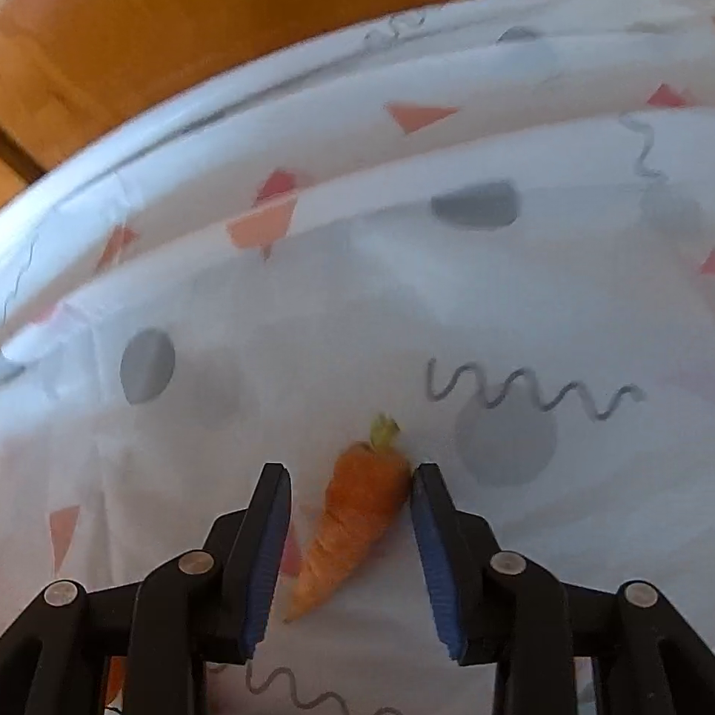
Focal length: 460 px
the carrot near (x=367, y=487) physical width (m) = 0.018
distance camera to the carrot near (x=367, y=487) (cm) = 12.0
